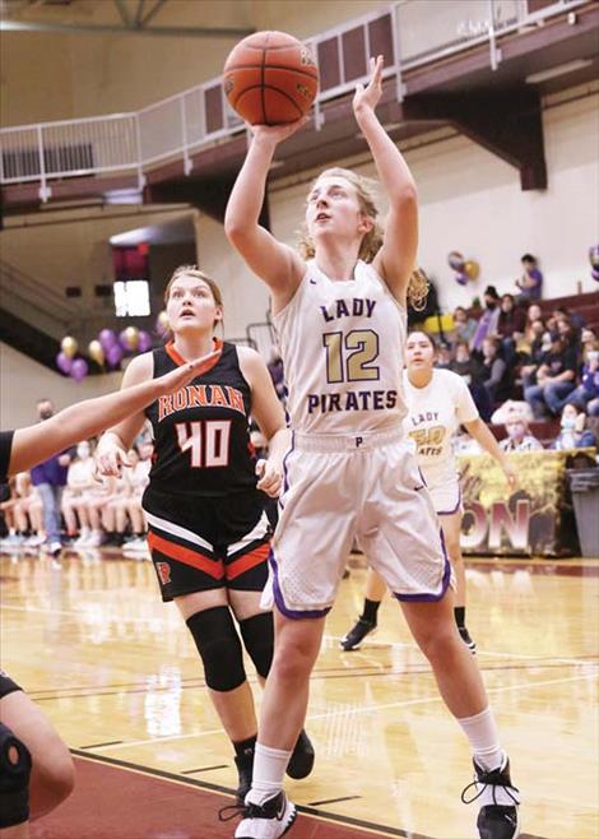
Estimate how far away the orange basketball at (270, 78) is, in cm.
423.8
